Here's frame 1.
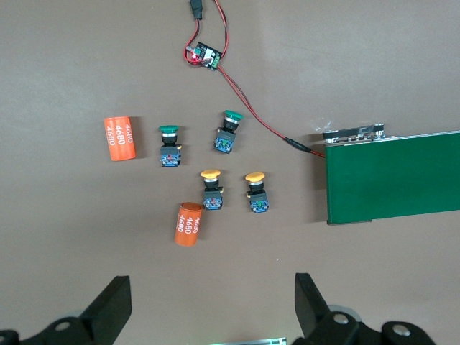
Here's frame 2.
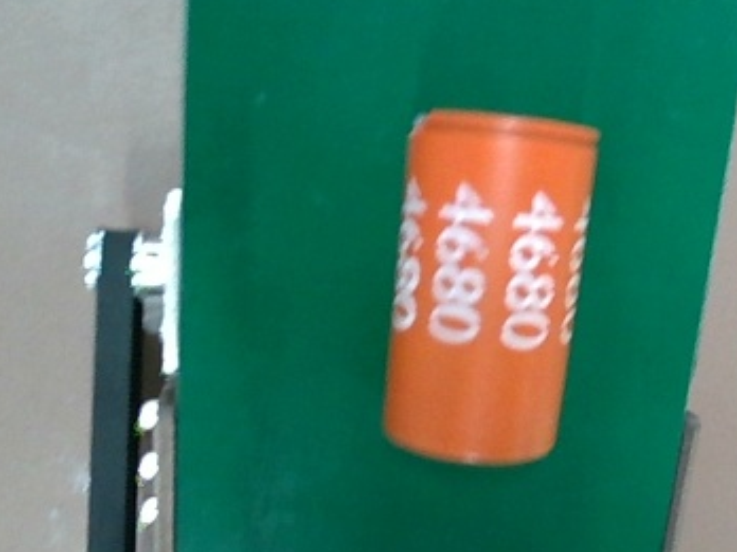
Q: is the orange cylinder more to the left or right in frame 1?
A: Left.
